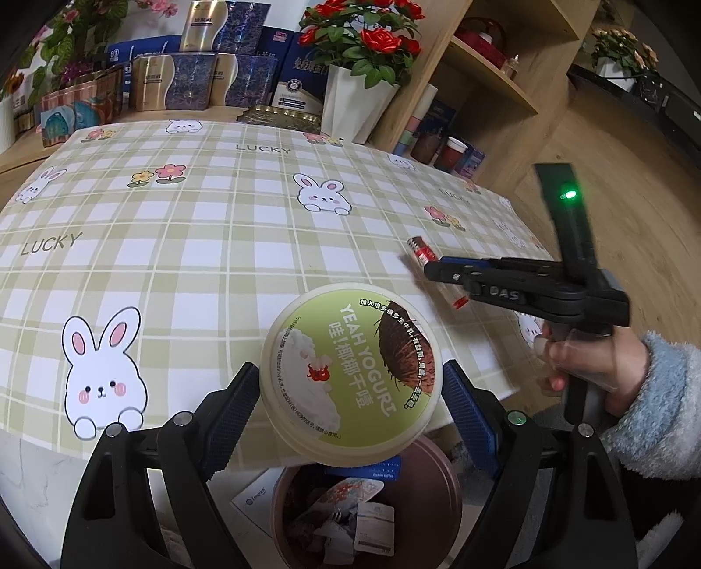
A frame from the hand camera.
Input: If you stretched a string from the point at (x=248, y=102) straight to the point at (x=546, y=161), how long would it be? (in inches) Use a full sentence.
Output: The distance of the point at (x=248, y=102) from the point at (x=546, y=161) is about 38.1 in.
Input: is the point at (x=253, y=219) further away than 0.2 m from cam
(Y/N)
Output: Y
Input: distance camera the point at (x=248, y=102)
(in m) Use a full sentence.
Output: The distance from the camera to the point at (x=248, y=102) is 0.580 m.
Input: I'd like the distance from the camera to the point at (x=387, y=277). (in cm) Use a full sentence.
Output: The z-distance from the camera to the point at (x=387, y=277) is 27.3 cm.
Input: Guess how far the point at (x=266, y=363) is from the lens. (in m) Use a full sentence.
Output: Looking through the camera, the point at (x=266, y=363) is about 0.104 m away.
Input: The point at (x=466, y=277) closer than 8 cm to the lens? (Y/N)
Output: N
